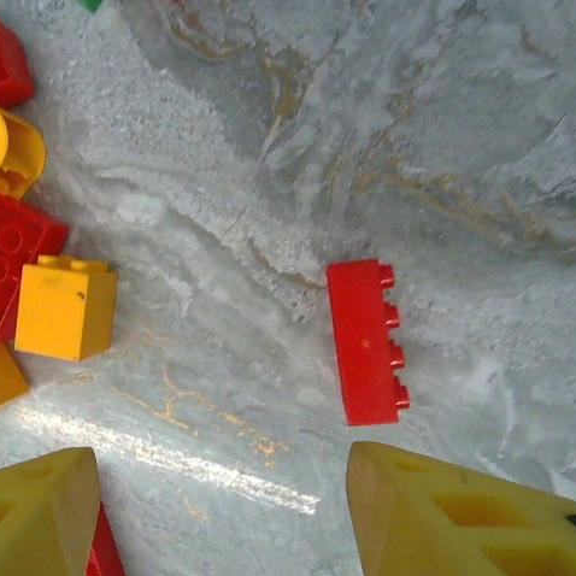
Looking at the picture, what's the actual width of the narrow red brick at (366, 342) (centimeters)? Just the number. 2
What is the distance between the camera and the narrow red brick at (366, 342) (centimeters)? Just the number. 18
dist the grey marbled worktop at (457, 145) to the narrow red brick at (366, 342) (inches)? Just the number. 4
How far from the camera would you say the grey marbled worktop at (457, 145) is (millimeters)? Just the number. 197
